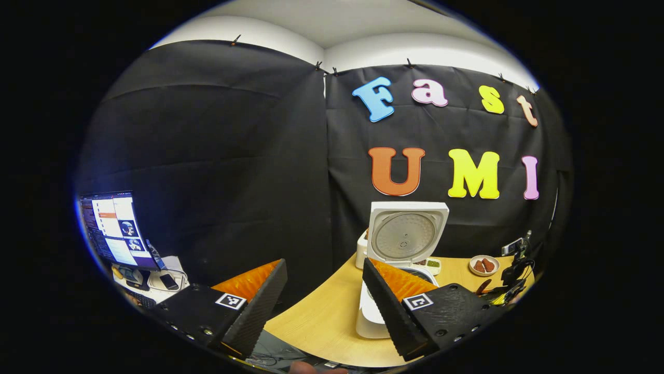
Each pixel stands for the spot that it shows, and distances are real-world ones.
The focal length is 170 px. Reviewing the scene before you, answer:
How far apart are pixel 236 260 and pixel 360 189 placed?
0.807 metres

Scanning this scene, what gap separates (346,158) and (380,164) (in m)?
0.214

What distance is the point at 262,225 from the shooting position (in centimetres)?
72.6

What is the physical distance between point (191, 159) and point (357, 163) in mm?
872

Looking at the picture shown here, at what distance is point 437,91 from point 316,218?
1.180m

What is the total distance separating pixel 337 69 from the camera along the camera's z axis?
0.988 m

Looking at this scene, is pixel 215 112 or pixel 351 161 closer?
pixel 215 112

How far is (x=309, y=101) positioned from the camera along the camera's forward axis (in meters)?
0.890

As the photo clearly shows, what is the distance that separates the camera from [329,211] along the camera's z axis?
1.056 m

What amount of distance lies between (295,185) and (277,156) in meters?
0.202

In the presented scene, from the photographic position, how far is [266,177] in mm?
738

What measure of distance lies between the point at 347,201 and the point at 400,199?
0.319 m

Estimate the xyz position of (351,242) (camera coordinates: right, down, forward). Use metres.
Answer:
(0.135, 0.398, 1.031)

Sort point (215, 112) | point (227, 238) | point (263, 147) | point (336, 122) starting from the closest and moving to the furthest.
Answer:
point (215, 112) → point (227, 238) → point (263, 147) → point (336, 122)

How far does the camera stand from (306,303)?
44.1 centimetres

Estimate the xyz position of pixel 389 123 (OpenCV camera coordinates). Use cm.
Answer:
(34.4, -43.5, 86.6)

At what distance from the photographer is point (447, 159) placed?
2.379 ft

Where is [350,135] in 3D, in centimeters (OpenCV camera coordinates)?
(11.9, -38.0, 98.1)

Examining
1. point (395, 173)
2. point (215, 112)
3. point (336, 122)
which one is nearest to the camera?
point (215, 112)

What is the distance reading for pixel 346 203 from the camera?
1.019m

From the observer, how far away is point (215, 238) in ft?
1.824
